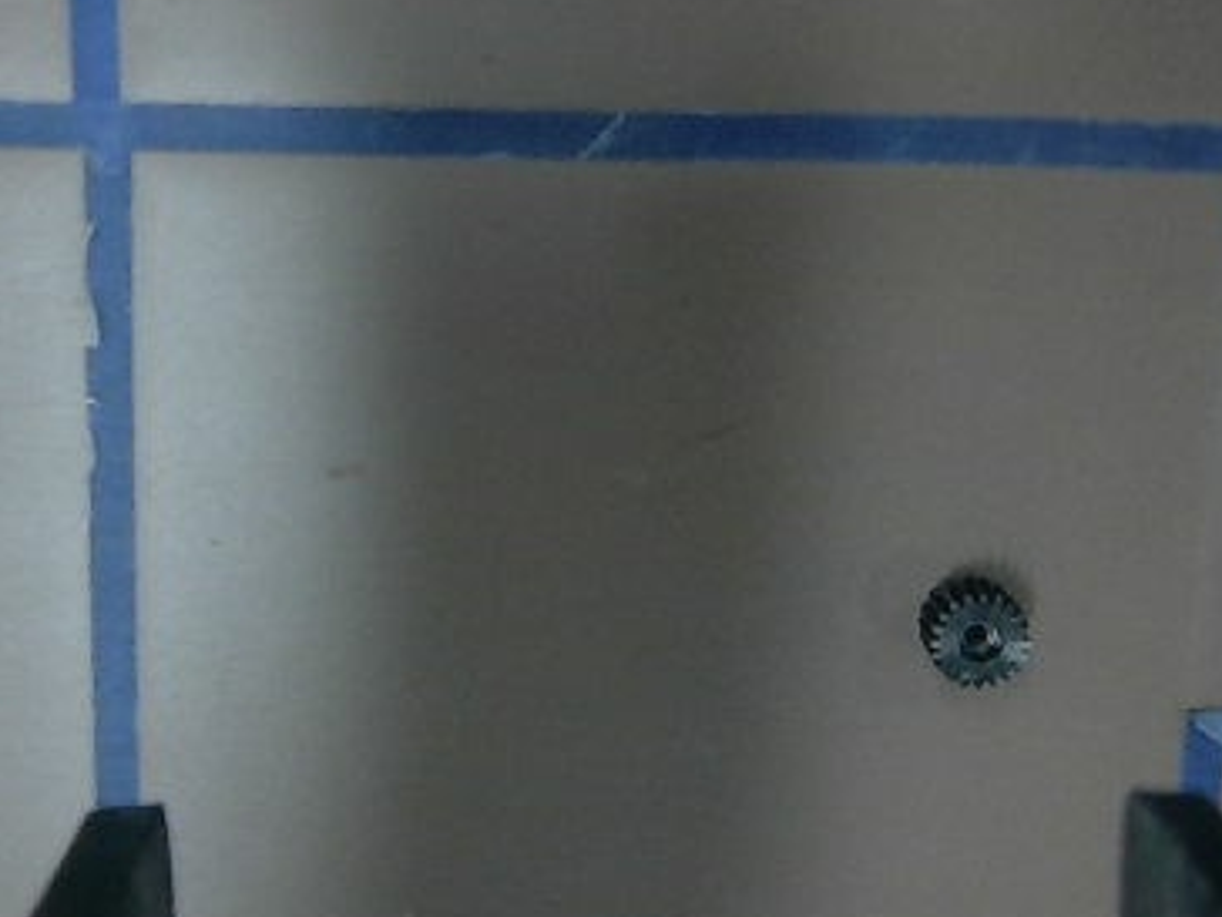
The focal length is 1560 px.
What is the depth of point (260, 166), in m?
0.33
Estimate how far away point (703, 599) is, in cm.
34.1
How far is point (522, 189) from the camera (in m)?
0.33
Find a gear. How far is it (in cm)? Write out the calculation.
Location: (971, 623)
Edge pixels: (934, 590), (1017, 673)
Size in pixels = √((1017 - 934)² + (673 - 590)²) = 117 px
Actual size ≈ 2.5 cm
Distance from the camera = focal length · actual size / size in pixels = 1560 · 2.5 / 117 = 33.3 cm
